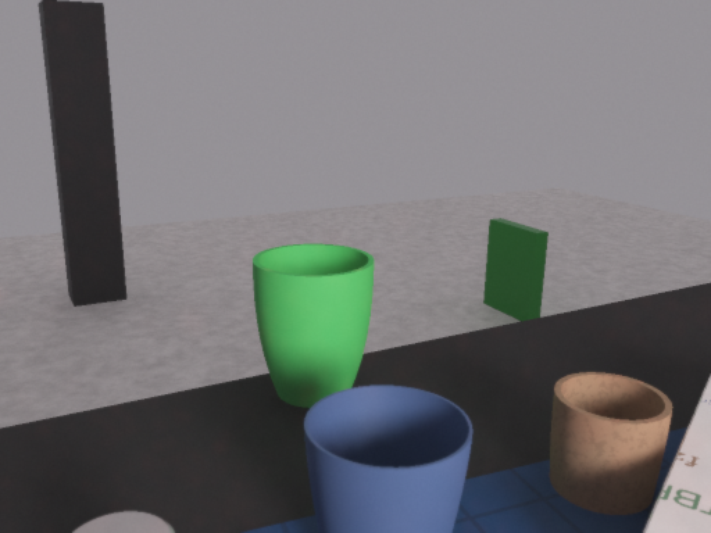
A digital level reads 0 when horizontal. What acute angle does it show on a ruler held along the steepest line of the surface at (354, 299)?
Approx. 88°.
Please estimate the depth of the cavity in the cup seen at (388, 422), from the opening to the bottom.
Approx. 46 millimeters.
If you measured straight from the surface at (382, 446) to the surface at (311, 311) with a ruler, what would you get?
Approx. 79 millimeters.
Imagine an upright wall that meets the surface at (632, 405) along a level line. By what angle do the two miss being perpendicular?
Approx. 88°.
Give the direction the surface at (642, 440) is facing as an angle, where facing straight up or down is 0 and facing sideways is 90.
Approx. 89°.
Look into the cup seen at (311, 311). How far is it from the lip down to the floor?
Approx. 68 millimeters.
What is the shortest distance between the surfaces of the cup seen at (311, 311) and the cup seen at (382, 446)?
Approx. 69 millimeters.
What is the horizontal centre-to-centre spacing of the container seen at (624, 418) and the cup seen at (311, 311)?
Approx. 145 millimeters.
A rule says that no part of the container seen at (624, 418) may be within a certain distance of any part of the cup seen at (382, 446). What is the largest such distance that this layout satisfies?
Approx. 49 millimeters.
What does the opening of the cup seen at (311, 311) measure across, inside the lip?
Approx. 54 millimeters.
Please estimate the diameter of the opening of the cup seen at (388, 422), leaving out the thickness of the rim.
Approx. 53 millimeters.
